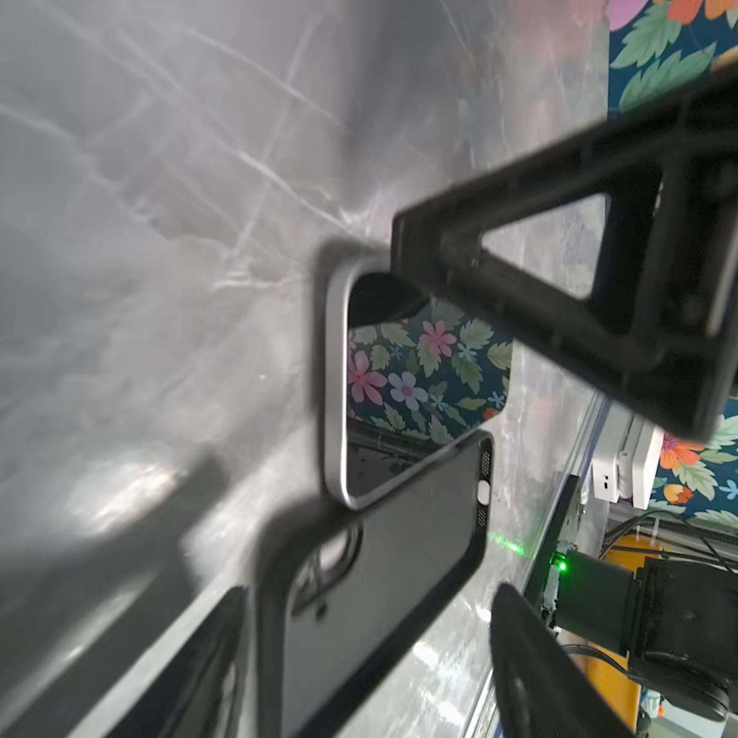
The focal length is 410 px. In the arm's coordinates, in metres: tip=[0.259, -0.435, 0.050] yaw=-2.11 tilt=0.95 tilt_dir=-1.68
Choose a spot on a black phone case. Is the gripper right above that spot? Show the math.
Black phone case: pixel (306, 529)
Where the gripper would land: (266, 555)
Error right in the picture ≈ 0.016 m
Error up in the picture ≈ 0.001 m
Picture right, in the arm's axes = (cos(yaw), sin(yaw)) = (cos(-2.11), sin(-2.11)) = (-0.513, -0.858)
Picture up, in the arm's axes = (-sin(yaw), cos(yaw)) = (0.858, -0.513)
Move = error right × picture right + error up × picture up = 0.016 × (-0.513, -0.858) + 0.001 × (0.858, -0.513) = (-0.007, -0.014) m
Goal = tip + move = (0.259, -0.435) + (-0.007, -0.014) = (0.252, -0.449) m
Distance to move = √((-0.007)² + (-0.014)²) = 0.016 m
Lined up (within 0.02 m)? 0.016 < 0.02, so yes
